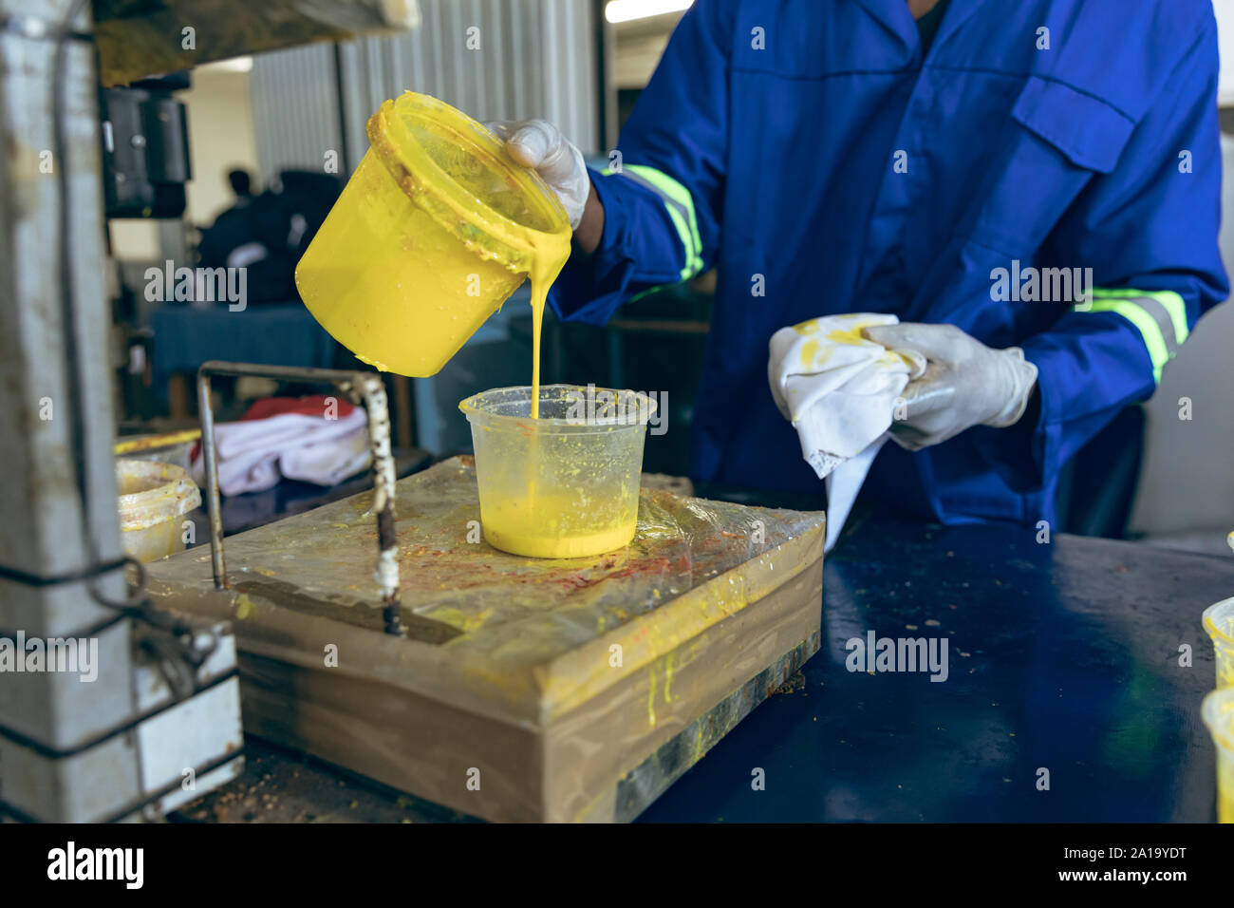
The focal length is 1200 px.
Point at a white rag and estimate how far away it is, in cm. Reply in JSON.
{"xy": [839, 399], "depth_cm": 96.0}
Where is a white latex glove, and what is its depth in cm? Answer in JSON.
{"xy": [955, 383], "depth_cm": 102.5}
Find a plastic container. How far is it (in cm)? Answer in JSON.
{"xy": [427, 237], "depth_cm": 77.7}
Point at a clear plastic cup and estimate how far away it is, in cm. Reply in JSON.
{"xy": [558, 468], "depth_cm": 75.2}
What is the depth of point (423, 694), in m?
0.633
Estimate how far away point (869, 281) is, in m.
1.249
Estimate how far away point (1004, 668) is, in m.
0.804
